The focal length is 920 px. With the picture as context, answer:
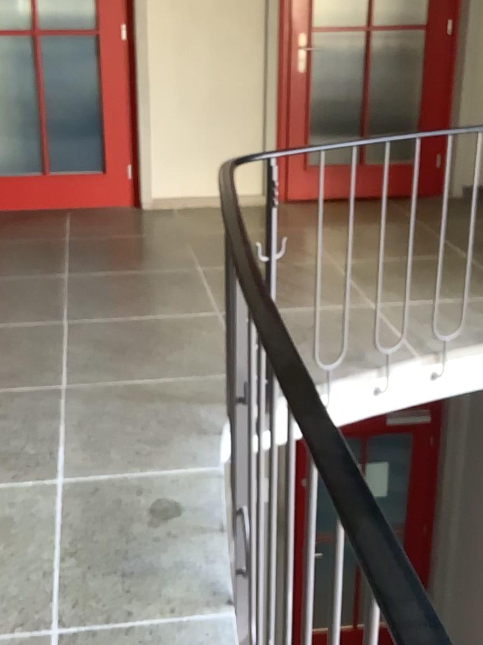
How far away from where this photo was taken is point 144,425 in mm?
3099

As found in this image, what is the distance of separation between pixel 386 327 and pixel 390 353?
0.23 meters

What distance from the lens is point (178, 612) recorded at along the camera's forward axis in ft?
7.31

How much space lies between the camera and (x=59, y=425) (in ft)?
10.2

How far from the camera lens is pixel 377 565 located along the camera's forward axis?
0.91 m

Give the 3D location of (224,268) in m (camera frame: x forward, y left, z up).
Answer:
(2.33, 0.04, 0.14)

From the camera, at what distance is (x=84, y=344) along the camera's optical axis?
12.3 ft

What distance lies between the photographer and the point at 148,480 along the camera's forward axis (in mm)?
2774

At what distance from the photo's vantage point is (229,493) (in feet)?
5.87

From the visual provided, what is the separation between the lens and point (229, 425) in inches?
71.9

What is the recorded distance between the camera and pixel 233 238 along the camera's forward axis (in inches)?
93.5

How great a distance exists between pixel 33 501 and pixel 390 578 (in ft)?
6.36

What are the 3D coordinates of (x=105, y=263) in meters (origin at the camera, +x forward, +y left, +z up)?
(4.80, 0.71, 0.31)

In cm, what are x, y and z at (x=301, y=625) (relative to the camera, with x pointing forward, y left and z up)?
(129, -8, -42)
